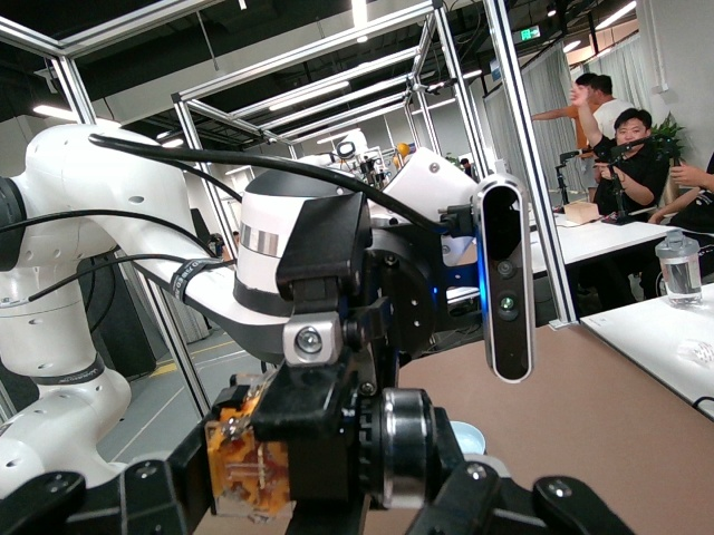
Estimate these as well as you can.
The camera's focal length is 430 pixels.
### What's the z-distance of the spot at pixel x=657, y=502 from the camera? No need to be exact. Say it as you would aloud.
Sixty-three centimetres

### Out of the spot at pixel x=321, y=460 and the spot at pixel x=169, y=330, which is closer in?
The spot at pixel x=321, y=460

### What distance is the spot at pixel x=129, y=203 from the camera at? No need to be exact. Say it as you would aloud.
Forty centimetres

